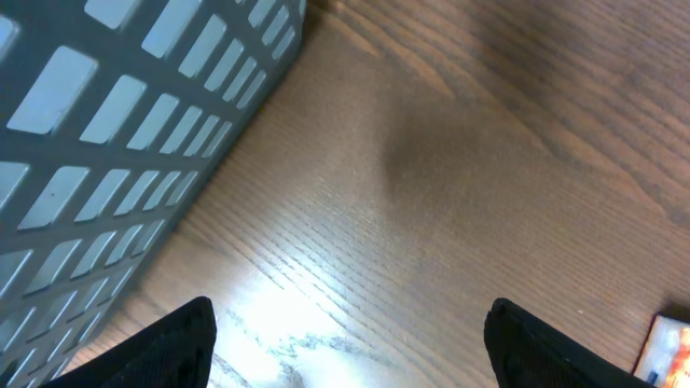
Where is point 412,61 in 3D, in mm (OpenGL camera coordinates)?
(48, 96, -253)

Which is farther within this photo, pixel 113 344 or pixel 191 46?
pixel 113 344

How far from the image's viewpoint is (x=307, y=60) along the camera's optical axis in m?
0.260

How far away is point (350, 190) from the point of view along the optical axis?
255 mm

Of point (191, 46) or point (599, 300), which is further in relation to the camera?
point (599, 300)

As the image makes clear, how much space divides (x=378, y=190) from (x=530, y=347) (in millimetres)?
184

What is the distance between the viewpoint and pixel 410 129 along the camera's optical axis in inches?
9.93

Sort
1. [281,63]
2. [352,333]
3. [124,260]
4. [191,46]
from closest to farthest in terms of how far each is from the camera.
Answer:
1. [191,46]
2. [124,260]
3. [281,63]
4. [352,333]

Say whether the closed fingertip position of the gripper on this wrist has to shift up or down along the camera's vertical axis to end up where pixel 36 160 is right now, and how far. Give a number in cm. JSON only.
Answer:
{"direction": "up", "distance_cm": 4.4}

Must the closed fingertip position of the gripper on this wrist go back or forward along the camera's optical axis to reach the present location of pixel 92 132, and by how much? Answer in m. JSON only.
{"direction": "forward", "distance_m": 0.020}

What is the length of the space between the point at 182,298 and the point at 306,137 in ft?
0.507

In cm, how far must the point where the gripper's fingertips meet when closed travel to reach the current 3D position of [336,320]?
16.9

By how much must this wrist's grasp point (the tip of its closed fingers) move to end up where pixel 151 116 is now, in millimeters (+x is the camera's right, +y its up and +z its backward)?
(-77, 65, -43)

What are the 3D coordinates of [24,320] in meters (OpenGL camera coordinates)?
(-0.138, -0.054, -0.148)

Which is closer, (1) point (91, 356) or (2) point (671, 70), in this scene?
(2) point (671, 70)

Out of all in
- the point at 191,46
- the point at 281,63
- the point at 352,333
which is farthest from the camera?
the point at 352,333

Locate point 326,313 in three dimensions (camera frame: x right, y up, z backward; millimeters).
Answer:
(-15, -86, -255)

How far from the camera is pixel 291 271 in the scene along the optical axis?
258mm

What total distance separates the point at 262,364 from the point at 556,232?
0.232m

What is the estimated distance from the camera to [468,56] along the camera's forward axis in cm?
24.9

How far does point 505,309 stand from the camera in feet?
0.279

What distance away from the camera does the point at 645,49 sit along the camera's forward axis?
0.781 ft

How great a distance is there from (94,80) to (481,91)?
228 millimetres

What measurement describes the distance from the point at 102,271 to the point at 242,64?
13.2cm

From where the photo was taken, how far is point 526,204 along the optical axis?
24.3 centimetres

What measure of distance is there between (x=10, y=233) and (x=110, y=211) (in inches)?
1.74

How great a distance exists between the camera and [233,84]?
0.185m
